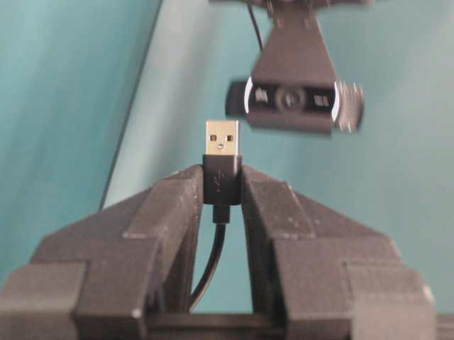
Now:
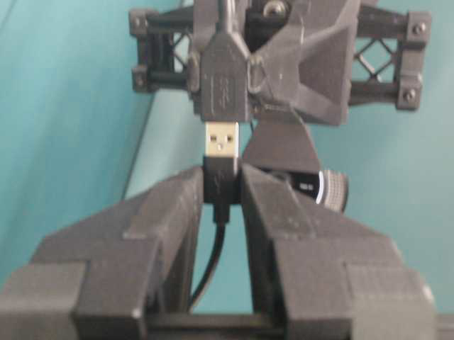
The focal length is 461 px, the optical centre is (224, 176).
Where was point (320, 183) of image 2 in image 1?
[336, 96]
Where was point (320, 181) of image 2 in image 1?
[335, 94]
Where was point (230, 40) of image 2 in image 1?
out of view
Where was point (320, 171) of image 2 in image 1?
[336, 85]
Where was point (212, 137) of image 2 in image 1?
moved
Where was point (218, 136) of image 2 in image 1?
moved
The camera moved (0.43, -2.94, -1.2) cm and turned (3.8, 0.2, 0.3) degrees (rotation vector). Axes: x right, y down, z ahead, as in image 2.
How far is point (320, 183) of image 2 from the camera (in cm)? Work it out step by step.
Match in image 1: (336, 96)
Lens distortion: small
With the camera's turn undone = (336, 96) rotated by (-3.8, -0.2, -0.3) degrees = (333, 127)
Disparity in y = 127 - 183 = -56 px
Pixels from centre = 127 - 176 = -49 px
Depth = (focal length * move down - pixels from centre * move ahead) / disparity = (461 * (-2.94) - (-49) * (-1.2)) / (-56) = (-1355.34 - 58.8) / (-56) = -1414.14 / (-56) = 25.3 cm
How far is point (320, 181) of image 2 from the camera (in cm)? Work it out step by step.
Match in image 1: (335, 94)
Lens distortion: small
With the camera's turn undone = (335, 94) rotated by (-3.8, -0.2, -0.3) degrees = (332, 125)
Disparity in y = 125 - 181 = -56 px
Pixels from centre = 125 - 176 = -51 px
Depth = (focal length * move down - pixels from centre * move ahead) / disparity = (461 * (-2.94) - (-51) * (-1.2)) / (-56) = (-1355.34 - 61.2) / (-56) = -1416.54 / (-56) = 25.3 cm
